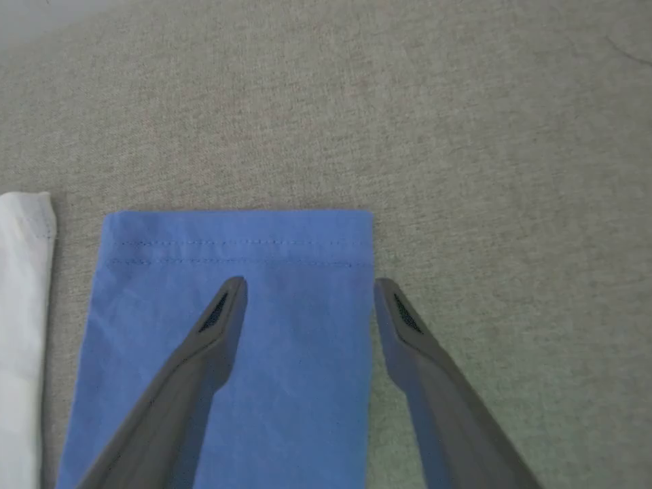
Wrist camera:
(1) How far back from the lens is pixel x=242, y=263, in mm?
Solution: 132 mm
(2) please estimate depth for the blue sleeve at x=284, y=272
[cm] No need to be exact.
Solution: 13 cm
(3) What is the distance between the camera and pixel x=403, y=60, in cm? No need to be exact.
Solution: 15 cm
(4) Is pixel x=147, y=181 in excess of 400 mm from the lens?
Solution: Nope
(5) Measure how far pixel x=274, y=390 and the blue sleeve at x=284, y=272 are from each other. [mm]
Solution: 43 mm
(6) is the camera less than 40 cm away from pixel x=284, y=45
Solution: Yep
